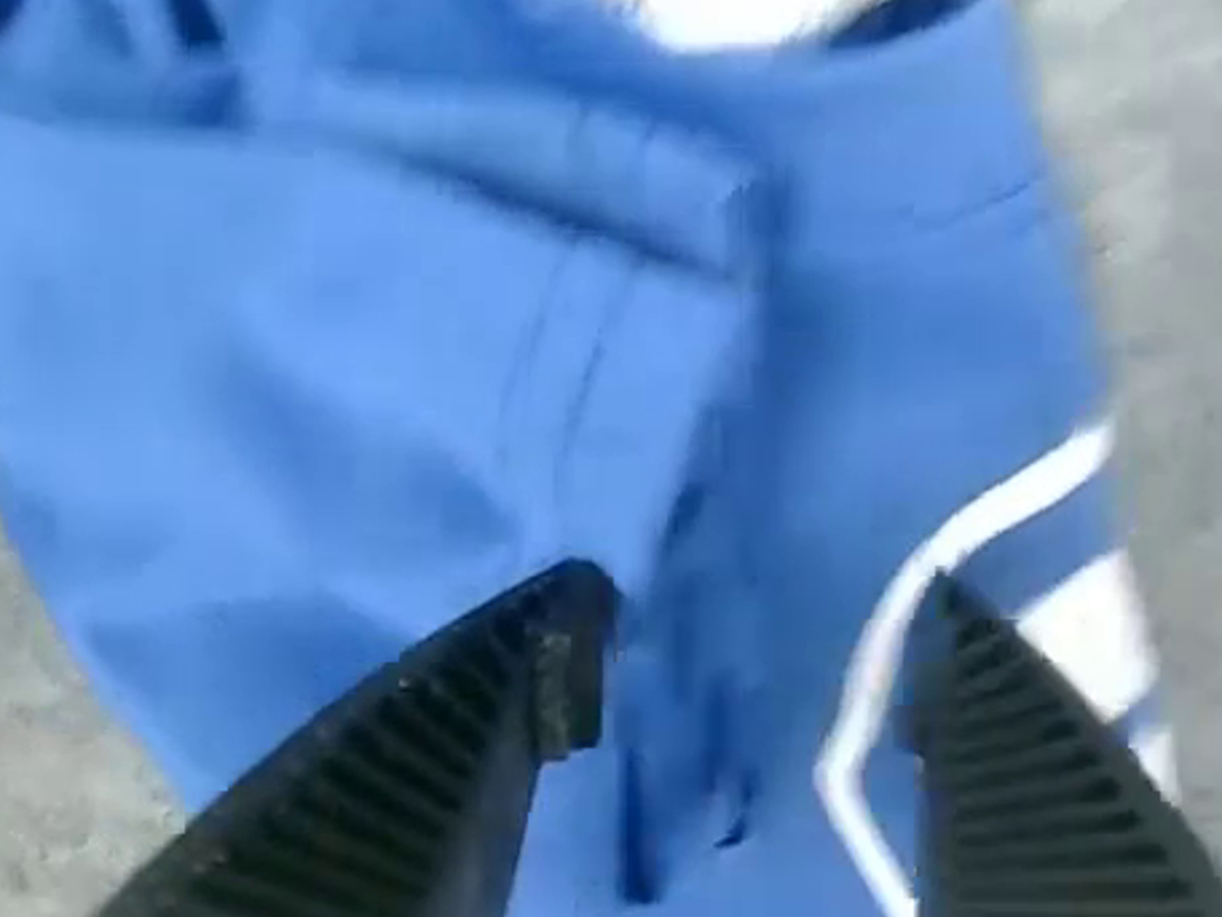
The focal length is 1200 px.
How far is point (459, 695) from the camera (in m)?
0.11
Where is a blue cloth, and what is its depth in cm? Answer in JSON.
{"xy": [338, 355], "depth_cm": 13.0}
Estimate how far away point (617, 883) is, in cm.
15.7
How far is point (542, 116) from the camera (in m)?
0.13
